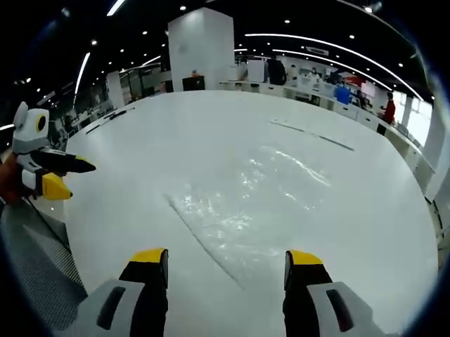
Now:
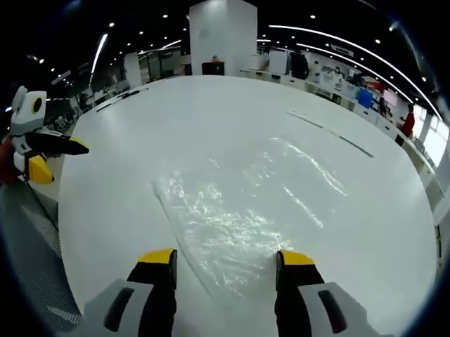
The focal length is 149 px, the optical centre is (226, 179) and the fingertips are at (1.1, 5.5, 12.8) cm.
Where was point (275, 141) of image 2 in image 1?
[263, 149]
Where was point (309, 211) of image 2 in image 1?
[300, 205]
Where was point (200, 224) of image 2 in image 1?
[214, 226]
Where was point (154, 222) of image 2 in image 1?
[173, 229]
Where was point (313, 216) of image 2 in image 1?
[304, 209]
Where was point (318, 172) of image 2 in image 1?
[303, 170]
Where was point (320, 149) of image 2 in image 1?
[304, 151]
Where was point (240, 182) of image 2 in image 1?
[236, 187]
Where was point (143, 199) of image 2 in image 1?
[157, 210]
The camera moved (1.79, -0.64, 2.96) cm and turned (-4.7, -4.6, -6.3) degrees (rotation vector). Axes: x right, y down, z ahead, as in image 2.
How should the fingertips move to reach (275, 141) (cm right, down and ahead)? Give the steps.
Match in image 1: (263, 149)
Lens distortion: small
Corrected for the turn = (263, 149) rotated by (4.7, 4.6, 6.3) degrees = (281, 140)
Disparity in x = 281 - 275 = 6 px, too small to triangulate
Estimated depth ~ 26.1 cm
Right of the camera ~ 9.4 cm
Down from the camera ~ -7.1 cm
From the fingertips = (right, down, depth) - fingertips = (9.4, -7.1, 26.1) - (1.1, 5.5, 12.8) = (8.3, -12.6, 13.3) cm
Between the fingers? no
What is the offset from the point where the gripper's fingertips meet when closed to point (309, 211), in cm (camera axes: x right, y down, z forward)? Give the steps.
Match in image 1: (300, 205)
Lens distortion: too large to triangulate
Estimated depth ~ 15.4 cm
Right of the camera ~ 10.0 cm
Down from the camera ~ 3.9 cm
From the fingertips = (right, down, depth) - fingertips = (10.0, 3.9, 15.4) - (1.1, 5.5, 12.8) = (8.9, -1.6, 2.6) cm
Between the fingers? no
